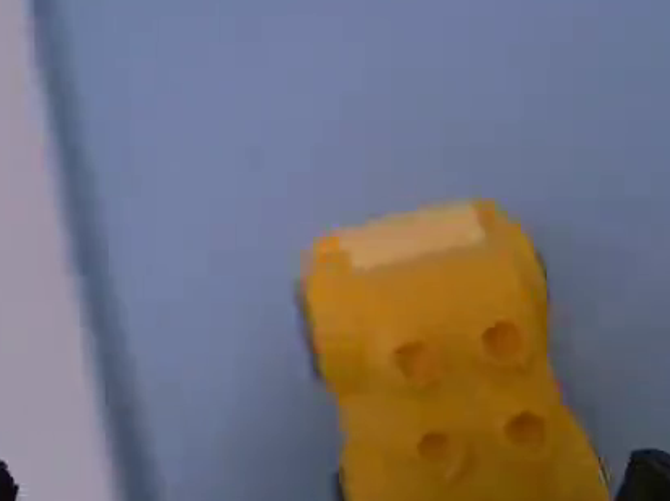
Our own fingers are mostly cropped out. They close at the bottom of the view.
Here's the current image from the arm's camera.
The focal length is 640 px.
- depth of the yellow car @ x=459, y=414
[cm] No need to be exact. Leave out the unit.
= 13
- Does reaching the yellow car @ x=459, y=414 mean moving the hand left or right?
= right
